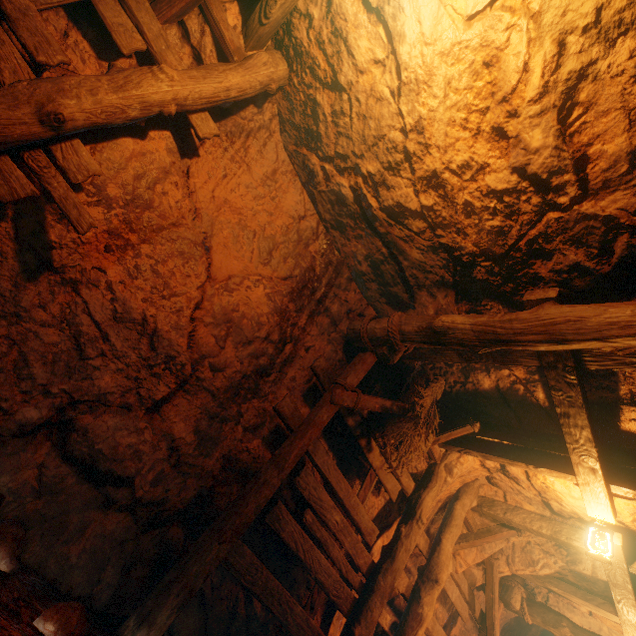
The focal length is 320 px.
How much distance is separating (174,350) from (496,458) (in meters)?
4.78

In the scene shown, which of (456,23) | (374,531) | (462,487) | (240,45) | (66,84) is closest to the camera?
(66,84)

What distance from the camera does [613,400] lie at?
11.8ft

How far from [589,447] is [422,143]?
12.6ft

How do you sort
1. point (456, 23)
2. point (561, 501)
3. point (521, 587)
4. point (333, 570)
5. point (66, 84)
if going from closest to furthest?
point (66, 84), point (456, 23), point (333, 570), point (561, 501), point (521, 587)

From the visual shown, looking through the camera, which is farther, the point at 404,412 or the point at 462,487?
the point at 462,487

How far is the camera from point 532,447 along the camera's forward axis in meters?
4.64

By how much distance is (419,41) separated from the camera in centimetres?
284

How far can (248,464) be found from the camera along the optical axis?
3.80m

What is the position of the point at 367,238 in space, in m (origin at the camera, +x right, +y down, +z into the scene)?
(0.70, -1.12, 4.48)

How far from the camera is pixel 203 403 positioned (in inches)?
139

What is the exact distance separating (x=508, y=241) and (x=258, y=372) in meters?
3.13

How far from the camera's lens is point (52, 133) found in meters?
2.37

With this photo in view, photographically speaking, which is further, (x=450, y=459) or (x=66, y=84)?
(x=450, y=459)

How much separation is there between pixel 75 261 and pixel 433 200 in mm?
3597

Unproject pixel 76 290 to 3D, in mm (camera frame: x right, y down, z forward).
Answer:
(-2242, -259, 2969)

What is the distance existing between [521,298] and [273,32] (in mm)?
3927

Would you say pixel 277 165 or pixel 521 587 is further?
pixel 521 587

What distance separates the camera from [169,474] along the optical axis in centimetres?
324

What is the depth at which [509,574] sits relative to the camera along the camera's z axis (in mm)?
6382

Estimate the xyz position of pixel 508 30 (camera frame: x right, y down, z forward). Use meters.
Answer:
(1.48, -2.23, 2.48)

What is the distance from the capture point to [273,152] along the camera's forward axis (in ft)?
14.6

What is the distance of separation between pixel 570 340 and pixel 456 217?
5.18ft
